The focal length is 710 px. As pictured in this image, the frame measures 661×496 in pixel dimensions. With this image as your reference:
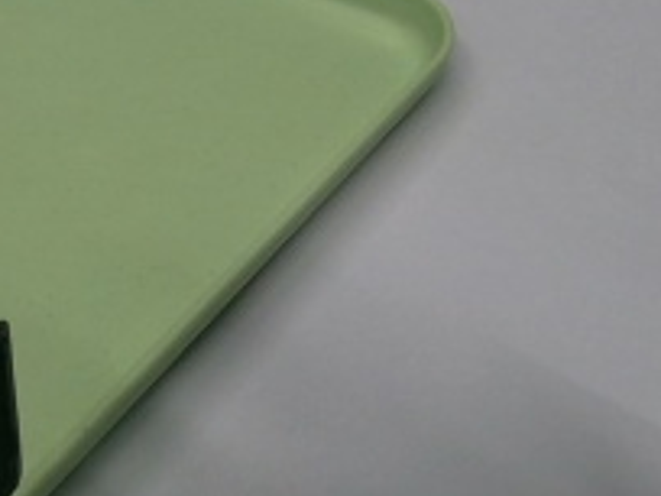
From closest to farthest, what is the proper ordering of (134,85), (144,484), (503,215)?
(144,484) → (503,215) → (134,85)

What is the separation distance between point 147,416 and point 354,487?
45 millimetres

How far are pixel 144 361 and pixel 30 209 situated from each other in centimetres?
6.5

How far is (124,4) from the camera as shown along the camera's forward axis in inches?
9.46

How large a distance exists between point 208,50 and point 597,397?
0.498ft

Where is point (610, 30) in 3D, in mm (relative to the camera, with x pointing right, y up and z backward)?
(90, 70, -238)

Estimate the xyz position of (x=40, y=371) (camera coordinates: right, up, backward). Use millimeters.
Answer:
(-63, -27, -147)

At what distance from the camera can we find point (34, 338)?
0.152m

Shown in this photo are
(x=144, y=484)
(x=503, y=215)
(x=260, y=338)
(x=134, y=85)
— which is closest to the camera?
(x=144, y=484)

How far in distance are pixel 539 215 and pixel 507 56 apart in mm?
68

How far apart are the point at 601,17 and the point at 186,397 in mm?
187

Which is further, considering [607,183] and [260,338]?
[607,183]

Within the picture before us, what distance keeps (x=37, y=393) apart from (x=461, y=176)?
11.8 centimetres

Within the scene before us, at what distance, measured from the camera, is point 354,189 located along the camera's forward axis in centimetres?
18.7

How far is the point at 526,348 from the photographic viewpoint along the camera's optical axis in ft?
0.511

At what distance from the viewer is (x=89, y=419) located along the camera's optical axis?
12.9cm

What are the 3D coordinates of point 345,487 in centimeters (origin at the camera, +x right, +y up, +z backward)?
(0.3, -4.6, -13.3)

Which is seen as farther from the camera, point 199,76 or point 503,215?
point 199,76

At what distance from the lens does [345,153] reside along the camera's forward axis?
0.586ft

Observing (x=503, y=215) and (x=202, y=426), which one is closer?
(x=202, y=426)

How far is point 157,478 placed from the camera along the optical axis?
133 mm

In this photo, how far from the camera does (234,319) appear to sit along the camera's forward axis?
0.158 m

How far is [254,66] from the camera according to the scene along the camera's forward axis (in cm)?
21.8
